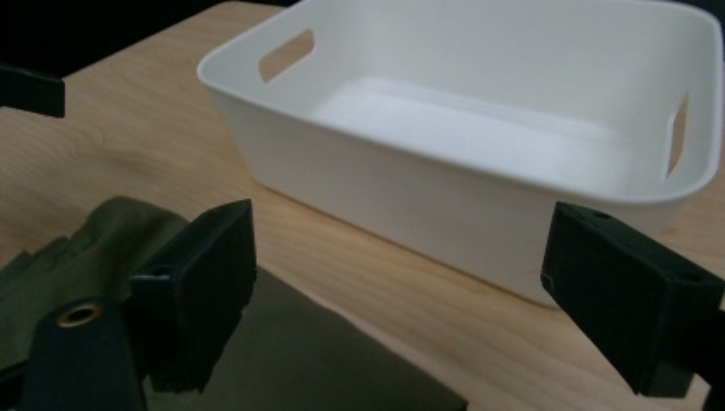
Where along the depth axis is the cloth at column 94, row 249, counting from the camera, in m? Leave out the unit. 0.225
Work out how far pixel column 592, row 355 is from the camera's viewpoint. (Unit: m) Leave out the unit. 0.184
Pick the farther one: pixel column 262, row 185 or pixel column 253, row 273. pixel column 262, row 185
Quick one: depth of pixel column 187, row 86, in m? Leave out the unit. 0.431
please estimate depth for pixel column 358, row 278
(Unit: m) Leave out the unit. 0.228
I want to know how far pixel column 623, row 185 is from the camera. (Unit: m) Leave out the unit. 0.257
Tell me the distance from the viewpoint to pixel column 377, row 351. (Unit: m) Leave out the unit. 0.174
